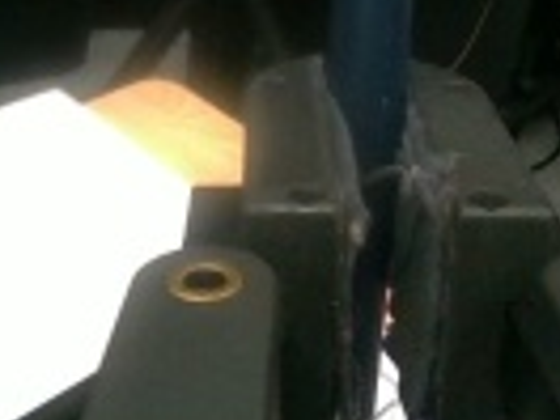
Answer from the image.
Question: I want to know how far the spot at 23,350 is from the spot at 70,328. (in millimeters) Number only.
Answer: 25

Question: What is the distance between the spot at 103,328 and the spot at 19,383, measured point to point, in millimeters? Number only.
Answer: 52

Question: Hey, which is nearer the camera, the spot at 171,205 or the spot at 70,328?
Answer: spot at 70,328

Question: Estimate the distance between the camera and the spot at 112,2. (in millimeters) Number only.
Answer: 1591

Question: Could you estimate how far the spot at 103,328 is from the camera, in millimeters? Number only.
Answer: 474

